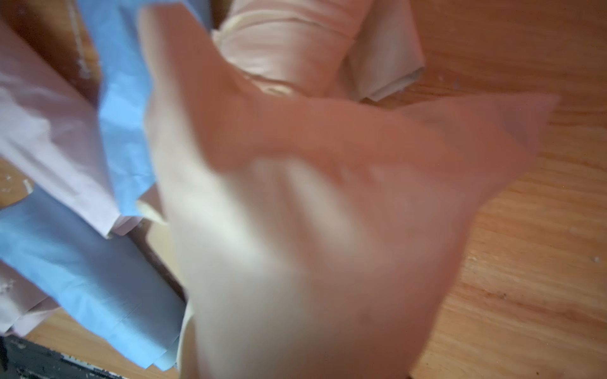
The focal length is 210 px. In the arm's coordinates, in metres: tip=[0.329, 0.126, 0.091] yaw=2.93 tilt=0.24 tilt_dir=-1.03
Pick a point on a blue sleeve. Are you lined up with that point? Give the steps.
Blue sleeve: at (92, 272)
Spot straight below the gripper: (314, 224)
Offset right in the image: about -0.167 m
Offset up in the image: about -0.033 m
Image right, in the arm's axes = (cos(yaw), sin(yaw)) = (cos(2.93), sin(2.93)) = (-0.978, 0.210)
Image up, in the arm's axes = (-sin(yaw), cos(yaw)) = (-0.210, -0.978)
Move = offset right * image right + offset up * image up = -0.167 * (-0.978, 0.210) + (-0.033) * (-0.210, -0.978) = (0.170, -0.003) m
Goal = tip + move = (0.329, 0.126) + (0.170, -0.003) = (0.499, 0.123) m
Distance to move = sqrt(0.170^2 + (-0.003)^2) = 0.170 m
Lined up (within 0.02 m)? 0.170 >= 0.02, so no
